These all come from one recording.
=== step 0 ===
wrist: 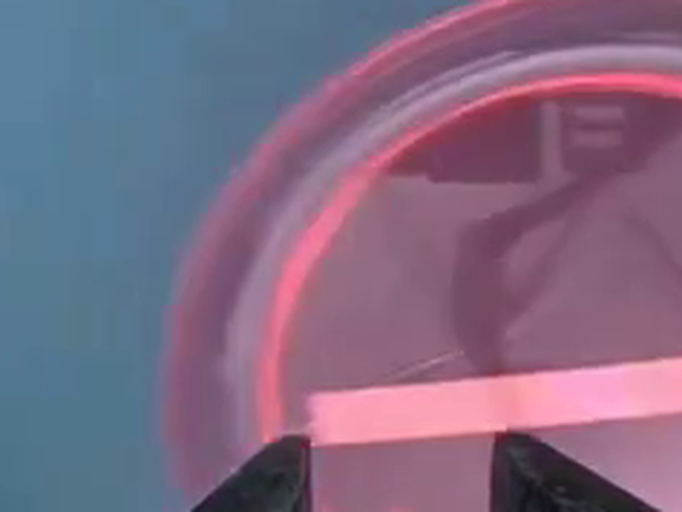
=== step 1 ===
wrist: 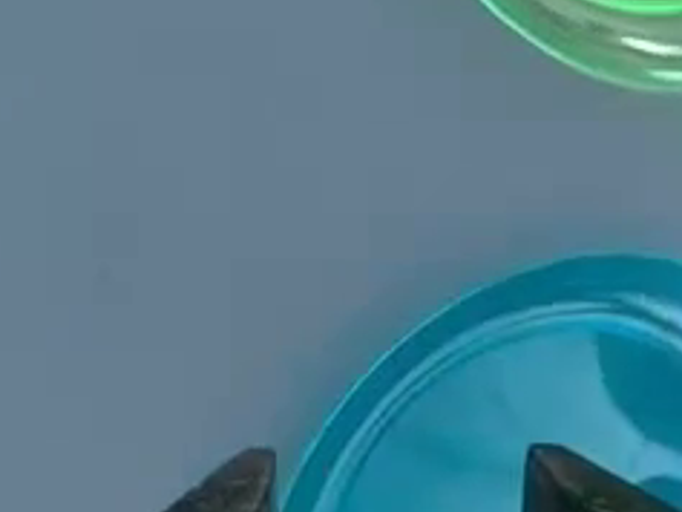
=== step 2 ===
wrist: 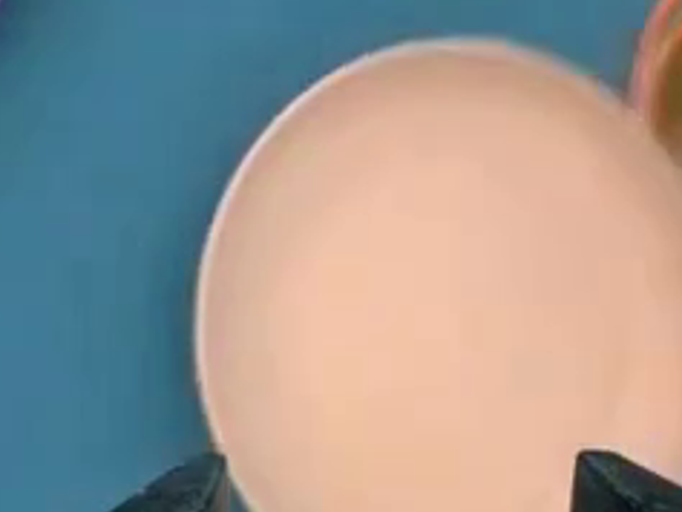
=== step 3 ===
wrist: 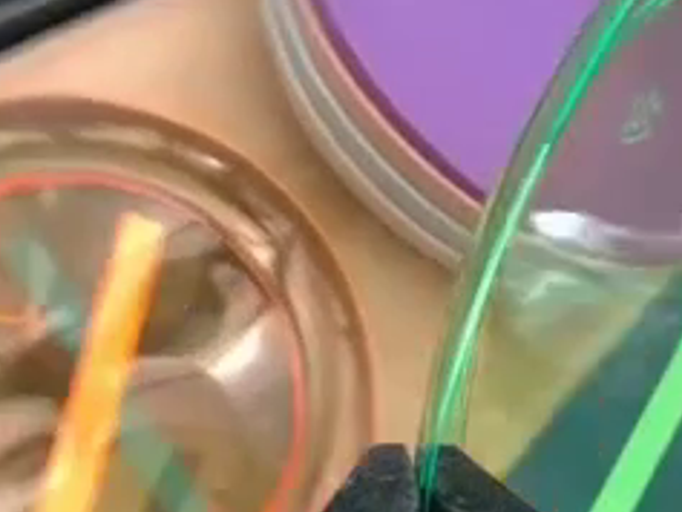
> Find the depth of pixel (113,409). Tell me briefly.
The distance from the camera to pixel (113,409) is 244 millimeters.
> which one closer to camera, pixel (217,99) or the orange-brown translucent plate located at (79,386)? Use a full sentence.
Of pixel (217,99) and the orange-brown translucent plate located at (79,386), nearest the camera position is the orange-brown translucent plate located at (79,386).
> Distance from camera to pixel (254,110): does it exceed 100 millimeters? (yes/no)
Yes
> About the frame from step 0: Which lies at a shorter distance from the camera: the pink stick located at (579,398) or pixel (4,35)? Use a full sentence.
Of pixel (4,35) and the pink stick located at (579,398), the one nearer the lens is pixel (4,35).
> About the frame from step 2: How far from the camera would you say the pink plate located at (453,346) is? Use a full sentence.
From the lens, the pink plate located at (453,346) is about 334 millimeters away.
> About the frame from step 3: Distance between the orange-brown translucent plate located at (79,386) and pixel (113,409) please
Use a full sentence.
The actual distance between the orange-brown translucent plate located at (79,386) and pixel (113,409) is close to 11 millimeters.
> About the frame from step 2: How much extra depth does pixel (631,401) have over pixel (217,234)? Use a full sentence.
Pixel (631,401) is farther from the camera than pixel (217,234) by 61 millimeters.
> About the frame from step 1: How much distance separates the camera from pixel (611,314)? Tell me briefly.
Measured from the camera, pixel (611,314) is 217 millimeters away.
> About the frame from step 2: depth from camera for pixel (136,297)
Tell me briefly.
Pixel (136,297) lies at roughly 300 millimeters from the camera.
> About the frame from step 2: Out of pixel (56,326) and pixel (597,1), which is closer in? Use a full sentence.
Between pixel (597,1) and pixel (56,326), the nearer to the camera turns out to be pixel (56,326).
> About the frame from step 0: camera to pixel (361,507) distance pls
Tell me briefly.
Looking through the camera, pixel (361,507) is about 187 millimeters away.
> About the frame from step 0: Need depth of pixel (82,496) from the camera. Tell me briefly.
Pixel (82,496) lies at roughly 191 millimeters from the camera.
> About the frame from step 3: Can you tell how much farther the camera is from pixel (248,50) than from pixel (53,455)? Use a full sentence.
Compared with pixel (53,455), pixel (248,50) is farther from the lens by 77 millimeters.
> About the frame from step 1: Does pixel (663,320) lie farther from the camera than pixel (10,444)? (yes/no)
Yes
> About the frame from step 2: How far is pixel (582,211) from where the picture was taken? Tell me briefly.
Looking through the camera, pixel (582,211) is about 354 millimeters away.
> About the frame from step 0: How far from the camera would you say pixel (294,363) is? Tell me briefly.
Pixel (294,363) has a depth from the camera of 176 millimeters.
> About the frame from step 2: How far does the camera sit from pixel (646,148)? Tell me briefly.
The distance from the camera to pixel (646,148) is 344 millimeters.
